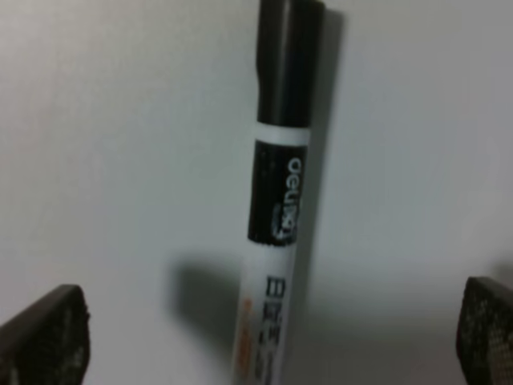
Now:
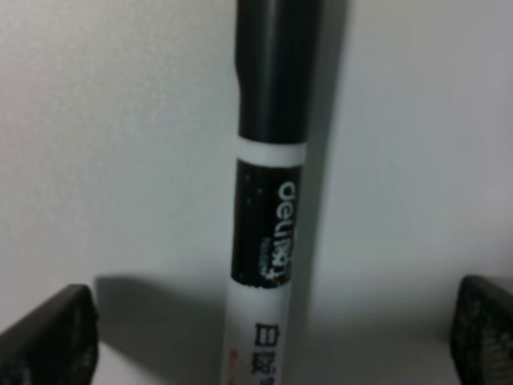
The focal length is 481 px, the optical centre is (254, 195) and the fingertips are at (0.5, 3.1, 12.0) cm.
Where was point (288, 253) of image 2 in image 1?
[294, 218]
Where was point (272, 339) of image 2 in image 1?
[279, 291]
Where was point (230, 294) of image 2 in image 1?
[246, 253]
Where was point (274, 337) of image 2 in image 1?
[281, 290]
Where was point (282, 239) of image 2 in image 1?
[290, 205]
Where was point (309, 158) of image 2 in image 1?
[312, 143]
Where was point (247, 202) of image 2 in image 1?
[262, 174]
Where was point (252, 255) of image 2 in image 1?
[265, 218]
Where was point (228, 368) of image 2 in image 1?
[243, 318]
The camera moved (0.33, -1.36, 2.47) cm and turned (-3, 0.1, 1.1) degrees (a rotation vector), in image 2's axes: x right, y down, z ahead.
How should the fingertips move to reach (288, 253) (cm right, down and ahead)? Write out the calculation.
Same point in image 1: (294, 218)
Lens distortion: small
Corrected for the turn = (294, 218) rotated by (3, -0.1, -1.1) degrees = (293, 192)
Parallax in y = 192 − 253 = -61 px
Pixels from centre = 192 − 195 = -3 px
Depth = (focal length × move down − pixels from centre × move ahead) / parallax = (481 × (-1.36) − (-3) × 2.47) / (-61) = (-654.16 − (-7.41)) / (-61) = -646.75 / (-61) = 10.6 cm
Right of the camera = (x − centre x) × depth / focal length = (288 − 254) × 10.6 / 481 = 0.7 cm
Down from the camera = (y − centre y) × depth / focal length = (253 − 195) × 10.6 / 481 = 1.3 cm
From the fingertips = (right, down, depth) − fingertips = (0.7, 1.3, 10.6) − (0.5, 3.1, 12.0) = (0.2, -1.8, -1.4) cm
Is that point where the fingertips would close? no
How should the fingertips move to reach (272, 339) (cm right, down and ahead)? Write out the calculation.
Same point in image 1: (279, 291)
Lens distortion: small
Corrected for the turn = (279, 291) rotated by (3, -0.1, -1.1) degrees = (280, 265)
Parallax in y = 265 − 339 = -74 px
Pixels from centre = 265 − 195 = 70 px
Depth = (focal length × move down − pixels from centre × move ahead) / parallax = (481 × (-1.36) − 70 × 2.47) / (-74) = (-654.16 − 172.9) / (-74) = -827.06 / (-74) = 11.2 cm
Right of the camera = (x − centre x) × depth / focal length = (272 − 254) × 11.2 / 481 = 0.4 cm
Down from the camera = (y − centre y) × depth / focal length = (339 − 195) × 11.2 / 481 = 3.4 cm
From the fingertips = (right, down, depth) − fingertips = (0.4, 3.4, 11.2) − (0.5, 3.1, 12.0) = (-0.1, 0.3, -0.8) cm
Is that point where the fingertips would close? yes
